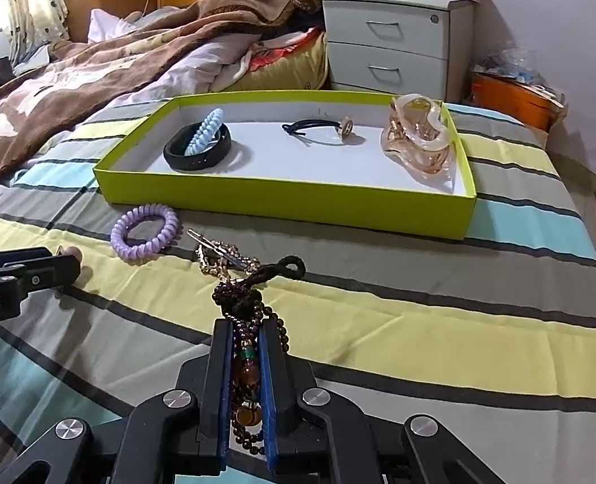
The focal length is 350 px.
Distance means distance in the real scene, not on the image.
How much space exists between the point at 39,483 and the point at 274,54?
107.3 centimetres

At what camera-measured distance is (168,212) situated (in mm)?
233

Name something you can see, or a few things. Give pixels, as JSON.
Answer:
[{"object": "dark beaded bracelet", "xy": [246, 316]}]

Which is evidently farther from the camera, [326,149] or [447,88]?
[447,88]

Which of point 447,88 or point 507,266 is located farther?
point 447,88

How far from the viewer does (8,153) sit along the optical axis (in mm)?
503

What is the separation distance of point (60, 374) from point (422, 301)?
0.668 ft

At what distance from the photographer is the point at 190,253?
0.700ft

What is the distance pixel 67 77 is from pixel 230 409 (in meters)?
1.393

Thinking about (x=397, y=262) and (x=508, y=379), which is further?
(x=397, y=262)

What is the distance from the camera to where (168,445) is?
5.7 cm

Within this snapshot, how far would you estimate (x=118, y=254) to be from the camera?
212 millimetres

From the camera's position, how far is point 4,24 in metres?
1.481

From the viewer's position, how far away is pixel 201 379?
80mm

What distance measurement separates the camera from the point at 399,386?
14.5 cm

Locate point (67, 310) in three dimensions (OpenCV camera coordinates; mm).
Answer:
(-144, 45, 182)

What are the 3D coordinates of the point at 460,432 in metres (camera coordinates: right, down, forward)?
(0.075, 0.082, 0.125)

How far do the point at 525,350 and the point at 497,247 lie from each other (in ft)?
0.244
